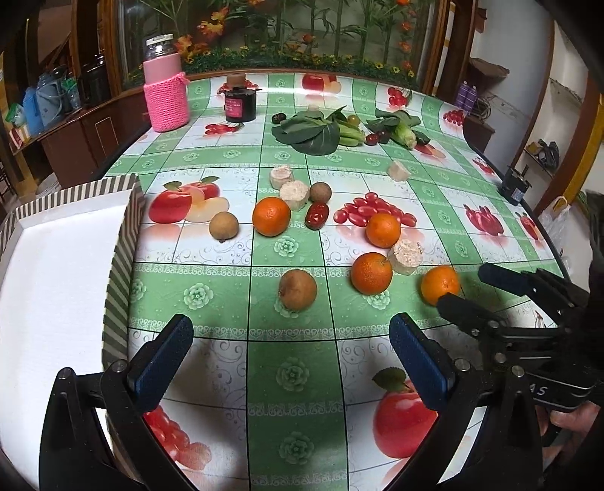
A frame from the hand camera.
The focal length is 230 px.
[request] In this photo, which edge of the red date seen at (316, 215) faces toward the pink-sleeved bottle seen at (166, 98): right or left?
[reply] Left.
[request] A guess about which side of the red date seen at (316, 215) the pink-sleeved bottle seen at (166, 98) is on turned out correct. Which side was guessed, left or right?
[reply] Left.
